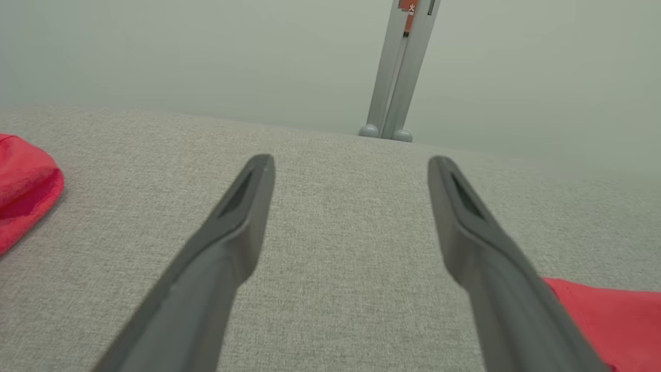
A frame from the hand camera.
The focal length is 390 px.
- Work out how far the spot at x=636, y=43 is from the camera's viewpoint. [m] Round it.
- 0.67m
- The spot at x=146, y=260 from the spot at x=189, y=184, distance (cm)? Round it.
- 8cm
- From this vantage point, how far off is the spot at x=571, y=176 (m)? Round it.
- 0.44m
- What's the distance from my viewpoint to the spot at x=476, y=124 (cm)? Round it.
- 76cm
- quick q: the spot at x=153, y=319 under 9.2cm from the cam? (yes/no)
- Yes
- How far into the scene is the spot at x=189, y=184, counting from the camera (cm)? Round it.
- 30cm
